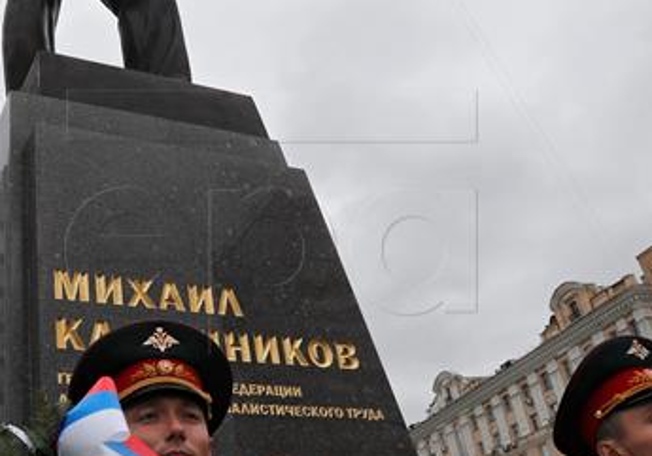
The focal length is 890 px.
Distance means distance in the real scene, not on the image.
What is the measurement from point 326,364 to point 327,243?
1107mm

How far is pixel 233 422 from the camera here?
5353 mm

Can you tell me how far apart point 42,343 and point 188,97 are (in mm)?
2944

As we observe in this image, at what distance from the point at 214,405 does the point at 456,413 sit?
67300 millimetres

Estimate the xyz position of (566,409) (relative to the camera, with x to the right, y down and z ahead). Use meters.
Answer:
(0.83, 0.63, 3.14)

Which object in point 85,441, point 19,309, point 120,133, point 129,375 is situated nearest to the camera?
point 85,441

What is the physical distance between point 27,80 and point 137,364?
479 cm

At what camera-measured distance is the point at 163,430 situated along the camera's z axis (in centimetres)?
275

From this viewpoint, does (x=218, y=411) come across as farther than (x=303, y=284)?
No

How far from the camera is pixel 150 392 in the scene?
9.15ft

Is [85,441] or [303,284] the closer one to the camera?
[85,441]

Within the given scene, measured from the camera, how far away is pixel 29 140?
616 centimetres

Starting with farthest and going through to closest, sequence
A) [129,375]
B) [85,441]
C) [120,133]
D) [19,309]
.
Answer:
[120,133]
[19,309]
[129,375]
[85,441]

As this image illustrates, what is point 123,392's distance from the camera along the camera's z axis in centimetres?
275

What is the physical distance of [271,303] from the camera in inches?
238

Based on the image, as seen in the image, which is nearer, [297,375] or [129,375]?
[129,375]

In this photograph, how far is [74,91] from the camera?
6845mm

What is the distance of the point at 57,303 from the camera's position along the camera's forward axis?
5.26 m

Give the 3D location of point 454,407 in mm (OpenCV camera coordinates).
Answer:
(9683, 13706, 68541)

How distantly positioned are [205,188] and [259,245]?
1.94ft

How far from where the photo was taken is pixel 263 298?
6.06m

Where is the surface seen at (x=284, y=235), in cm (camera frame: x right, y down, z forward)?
(-32, 6, 653)

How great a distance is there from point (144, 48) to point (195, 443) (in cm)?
581
